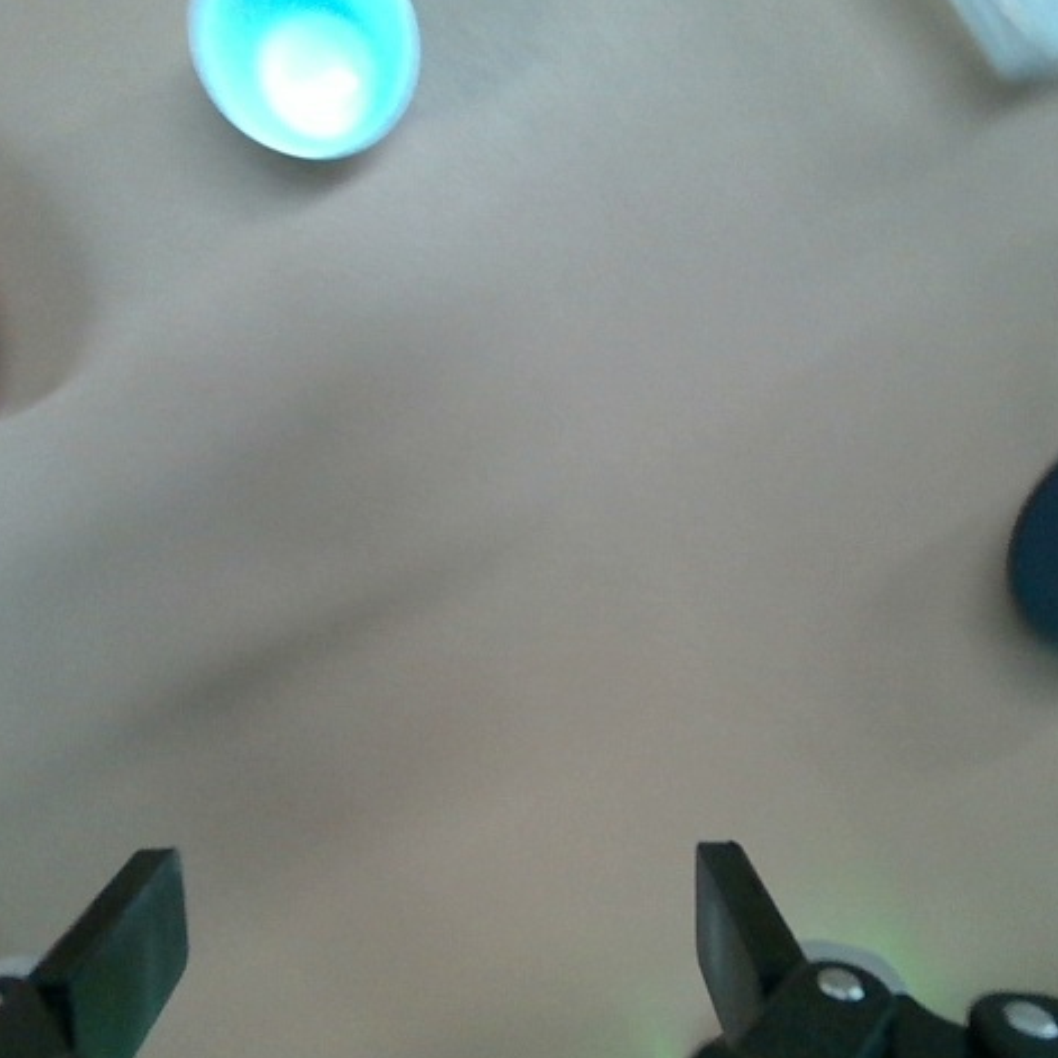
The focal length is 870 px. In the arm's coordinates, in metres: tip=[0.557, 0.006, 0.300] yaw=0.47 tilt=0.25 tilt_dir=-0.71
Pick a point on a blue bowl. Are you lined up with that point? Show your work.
Blue bowl: pixel (308, 75)
Where the gripper would land: (415, 452)
Offset right in the picture ≈ -0.039 m
Offset up in the picture ≈ 0.173 m
Picture right, in the arm's axes = (cos(yaw), sin(yaw)) = (cos(0.47), sin(0.47)) = (0.892, 0.453)
Picture up, in the arm's axes = (-sin(yaw), cos(yaw)) = (-0.453, 0.892)
Move = offset right * picture right + offset up * picture up = -0.039 * (0.892, 0.453) + 0.173 * (-0.453, 0.892) = (-0.113, 0.137) m
Target = tip + move = (0.557, 0.006) + (-0.113, 0.137) = (0.444, 0.143) m
Distance to move = sqrt((-0.113)^2 + 0.137^2) = 0.178 m
Lined up (within 0.02 m)? 0.178 >= 0.02, so no
